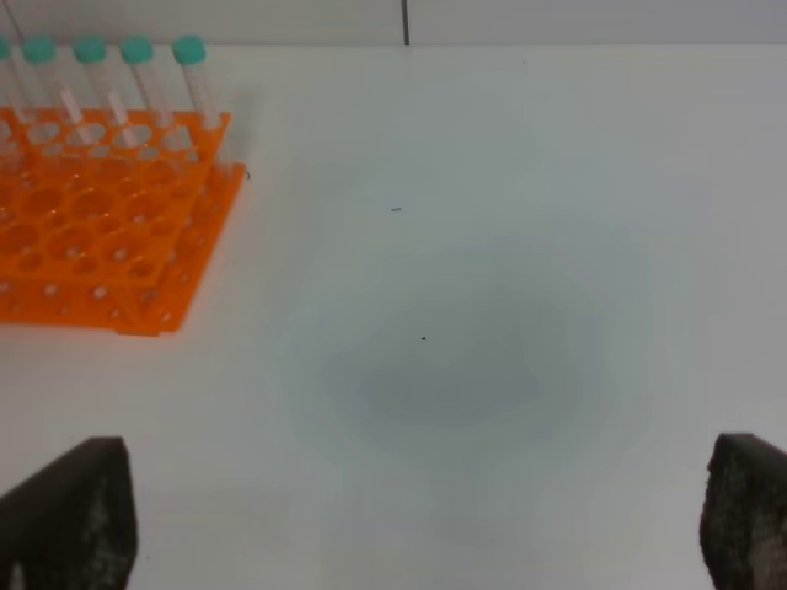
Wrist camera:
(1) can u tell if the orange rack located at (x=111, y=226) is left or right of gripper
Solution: Left
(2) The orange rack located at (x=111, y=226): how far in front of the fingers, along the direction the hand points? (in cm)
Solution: 36.3 centimeters
